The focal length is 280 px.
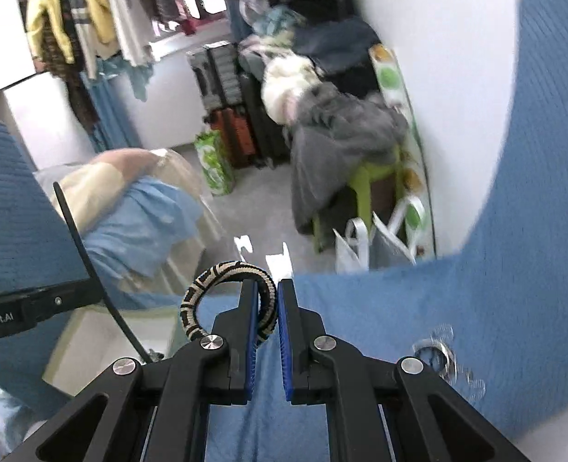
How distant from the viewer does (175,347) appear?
33.7 centimetres

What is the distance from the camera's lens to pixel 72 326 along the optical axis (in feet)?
1.260

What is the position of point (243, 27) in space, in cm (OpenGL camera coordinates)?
(-25.9, 138.6, -155.8)

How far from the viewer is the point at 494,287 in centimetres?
34.2

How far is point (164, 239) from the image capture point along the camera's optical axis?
2.501 feet

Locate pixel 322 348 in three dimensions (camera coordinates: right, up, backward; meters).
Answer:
(0.012, -0.035, -0.078)

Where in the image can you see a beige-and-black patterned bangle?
[215,276]

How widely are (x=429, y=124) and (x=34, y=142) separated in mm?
2488

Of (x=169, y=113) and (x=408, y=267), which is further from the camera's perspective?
(x=169, y=113)

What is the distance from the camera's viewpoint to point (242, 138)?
170.4cm

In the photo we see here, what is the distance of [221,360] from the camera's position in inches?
2.98

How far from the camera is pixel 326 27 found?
999mm

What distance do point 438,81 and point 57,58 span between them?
172.8 centimetres

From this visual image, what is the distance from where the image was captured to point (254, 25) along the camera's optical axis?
54.44 inches

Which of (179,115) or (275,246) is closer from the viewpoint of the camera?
(275,246)

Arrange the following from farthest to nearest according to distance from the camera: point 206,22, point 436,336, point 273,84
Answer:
point 206,22 > point 273,84 > point 436,336

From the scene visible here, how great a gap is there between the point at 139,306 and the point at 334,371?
574 mm

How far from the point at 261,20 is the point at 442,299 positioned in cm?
163.3
